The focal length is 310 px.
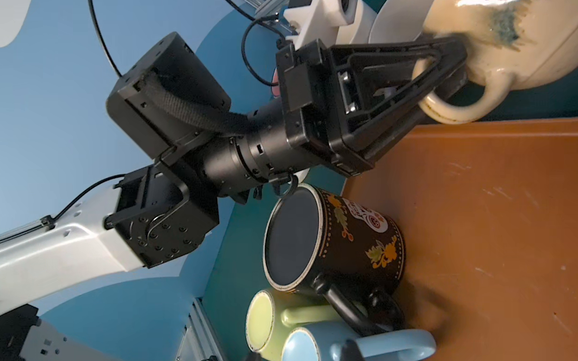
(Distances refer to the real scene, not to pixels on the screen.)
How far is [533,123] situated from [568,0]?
12.5cm

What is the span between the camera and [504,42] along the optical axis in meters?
0.18

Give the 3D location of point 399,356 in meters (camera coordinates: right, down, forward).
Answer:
(0.094, 0.139, 0.263)

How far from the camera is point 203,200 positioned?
0.23m

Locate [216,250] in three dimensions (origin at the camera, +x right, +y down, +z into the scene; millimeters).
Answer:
(-185, 165, 786)

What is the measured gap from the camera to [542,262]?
23.0 centimetres

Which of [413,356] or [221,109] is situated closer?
[221,109]

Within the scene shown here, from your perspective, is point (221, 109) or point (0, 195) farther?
point (0, 195)

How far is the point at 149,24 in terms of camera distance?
0.67 meters

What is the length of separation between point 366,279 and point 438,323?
0.225ft

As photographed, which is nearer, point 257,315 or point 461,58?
point 461,58

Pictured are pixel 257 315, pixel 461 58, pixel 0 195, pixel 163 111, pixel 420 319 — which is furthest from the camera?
pixel 0 195

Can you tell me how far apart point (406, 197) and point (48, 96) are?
2.226ft

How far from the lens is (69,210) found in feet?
0.83

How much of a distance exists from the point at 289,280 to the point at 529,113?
25.0 cm

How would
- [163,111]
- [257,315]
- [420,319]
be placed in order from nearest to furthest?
1. [163,111]
2. [420,319]
3. [257,315]

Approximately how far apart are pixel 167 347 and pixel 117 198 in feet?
2.25

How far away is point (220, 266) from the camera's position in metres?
0.73

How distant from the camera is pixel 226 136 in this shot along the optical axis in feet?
0.76

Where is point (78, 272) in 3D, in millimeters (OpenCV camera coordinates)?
(-166, 68, 240)

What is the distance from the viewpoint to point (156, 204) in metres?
0.22

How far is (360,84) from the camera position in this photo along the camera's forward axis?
186mm

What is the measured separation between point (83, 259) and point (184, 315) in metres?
0.62
